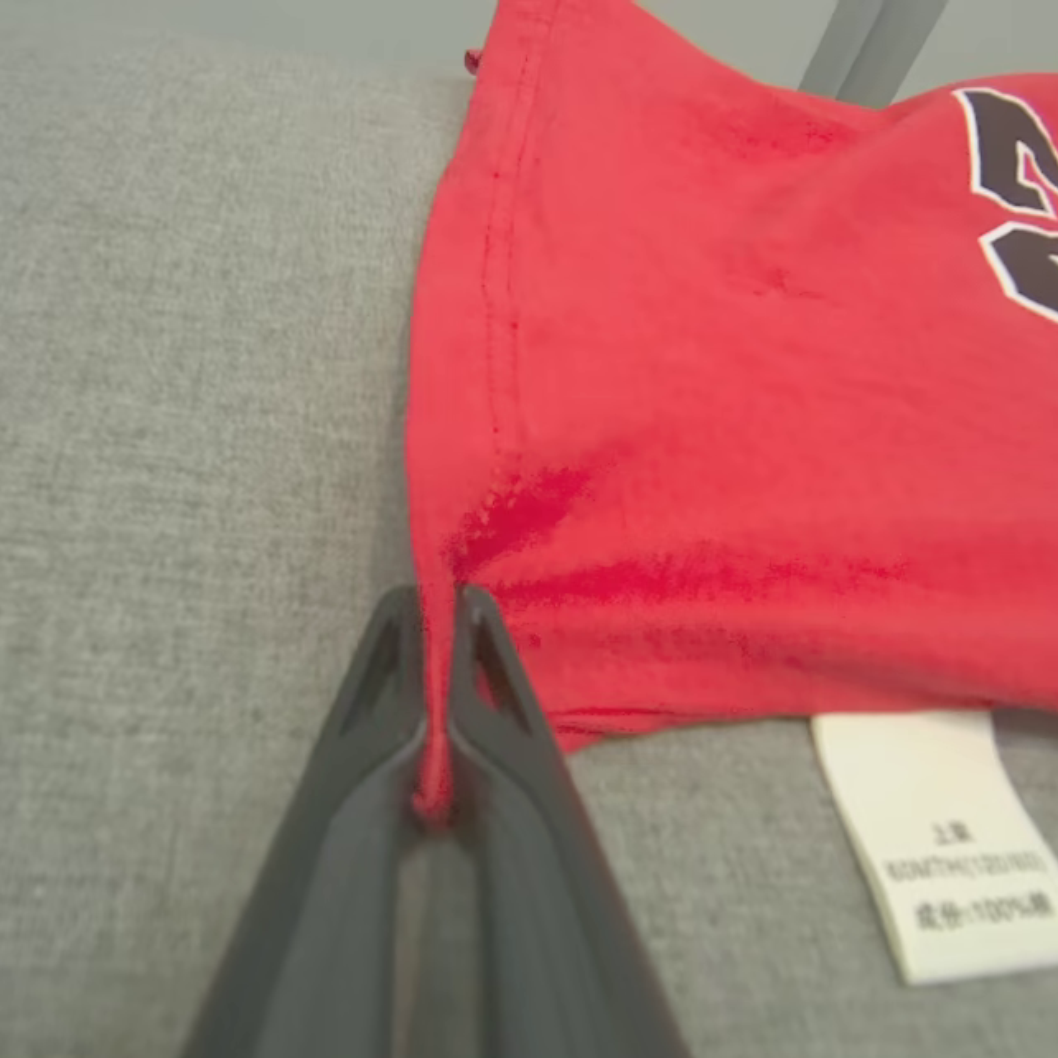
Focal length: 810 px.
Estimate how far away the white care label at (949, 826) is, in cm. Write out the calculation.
Real size ≈ 3.2 cm
Endpoints: (907, 714), (1005, 974)
Size in the image = sqrt((1005 - 907)^2 + (974 - 714)^2) = 278 px
Distance = focal length * real size / size in the image = 810 * 3.2 / 278 = 9.3 cm
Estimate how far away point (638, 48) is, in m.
0.215
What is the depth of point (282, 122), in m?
0.194
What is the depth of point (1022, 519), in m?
0.128
